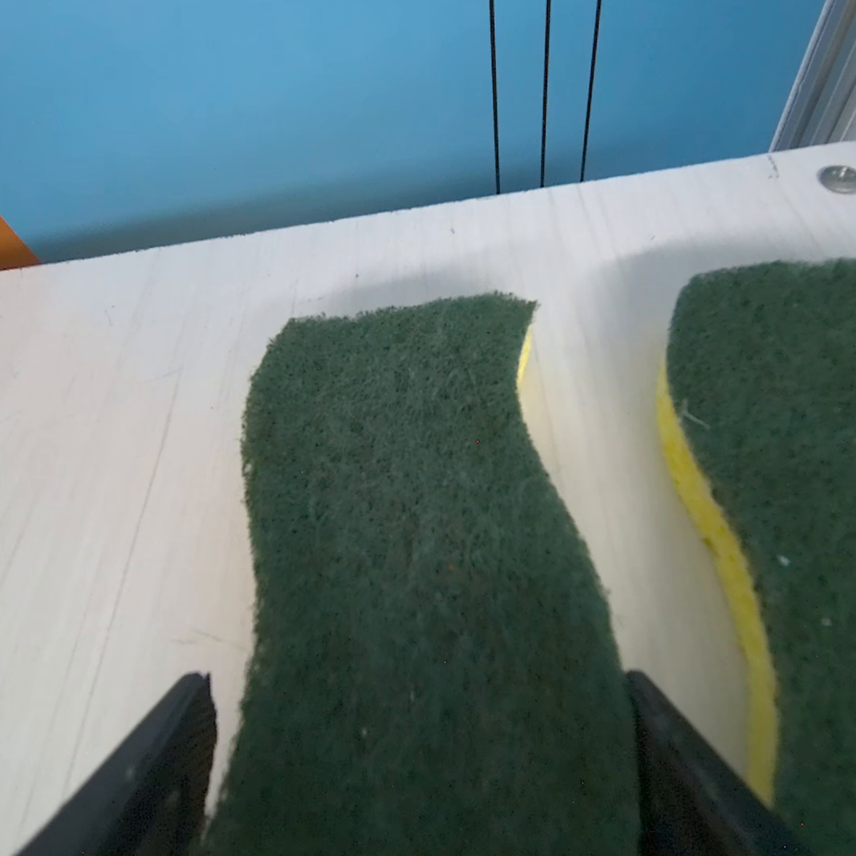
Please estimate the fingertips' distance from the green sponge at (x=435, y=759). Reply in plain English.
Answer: Something like 12 mm.
